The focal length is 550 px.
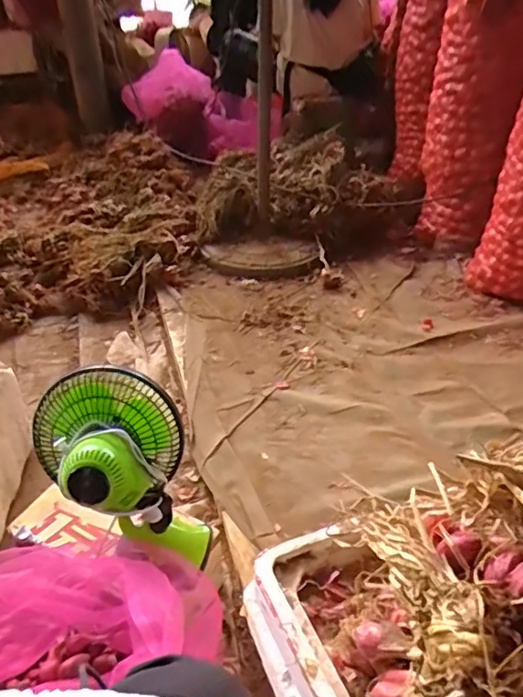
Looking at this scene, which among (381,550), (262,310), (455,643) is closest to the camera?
(455,643)

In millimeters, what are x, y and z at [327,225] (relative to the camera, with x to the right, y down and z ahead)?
(200, -375, 1733)

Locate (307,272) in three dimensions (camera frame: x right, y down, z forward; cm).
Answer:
(13.1, -21.8, 162.9)

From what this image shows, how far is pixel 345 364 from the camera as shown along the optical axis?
133.9 cm

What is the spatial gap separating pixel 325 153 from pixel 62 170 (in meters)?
0.982

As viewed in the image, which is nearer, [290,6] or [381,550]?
[381,550]

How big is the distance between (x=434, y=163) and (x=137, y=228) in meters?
0.907

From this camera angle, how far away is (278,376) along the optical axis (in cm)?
129.6

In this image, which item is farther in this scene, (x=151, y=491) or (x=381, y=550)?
(x=151, y=491)

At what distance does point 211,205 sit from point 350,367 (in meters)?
0.770

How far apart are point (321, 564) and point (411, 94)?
5.813ft

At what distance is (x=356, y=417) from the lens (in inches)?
47.39

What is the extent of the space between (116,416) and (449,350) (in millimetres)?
910

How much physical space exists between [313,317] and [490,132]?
688 millimetres

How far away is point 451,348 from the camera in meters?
1.380

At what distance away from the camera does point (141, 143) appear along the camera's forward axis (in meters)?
2.095

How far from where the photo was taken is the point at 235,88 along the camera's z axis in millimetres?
2332

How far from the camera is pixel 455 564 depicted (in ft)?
1.456

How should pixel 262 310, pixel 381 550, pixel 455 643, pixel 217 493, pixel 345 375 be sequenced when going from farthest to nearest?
pixel 262 310 → pixel 345 375 → pixel 217 493 → pixel 381 550 → pixel 455 643

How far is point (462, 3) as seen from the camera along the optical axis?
1.498 meters

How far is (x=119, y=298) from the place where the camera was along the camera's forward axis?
1543mm

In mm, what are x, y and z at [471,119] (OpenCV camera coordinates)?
(571, -621, 1582)

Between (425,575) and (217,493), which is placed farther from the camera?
(217,493)
